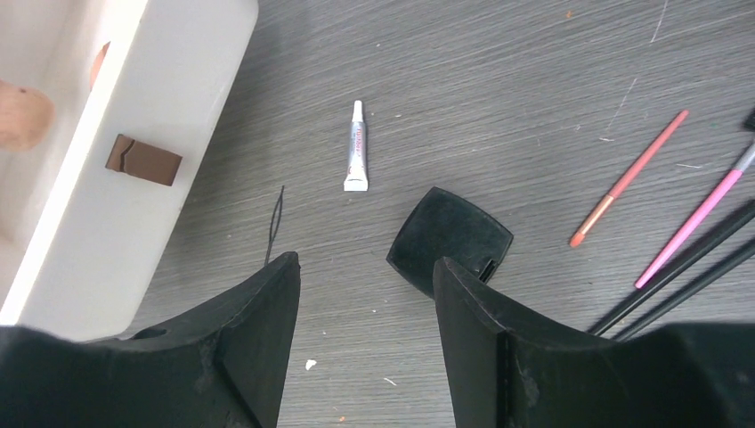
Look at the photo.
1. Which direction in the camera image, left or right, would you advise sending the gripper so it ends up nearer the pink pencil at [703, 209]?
right
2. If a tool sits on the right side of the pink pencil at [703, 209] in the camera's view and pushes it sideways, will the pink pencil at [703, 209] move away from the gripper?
no
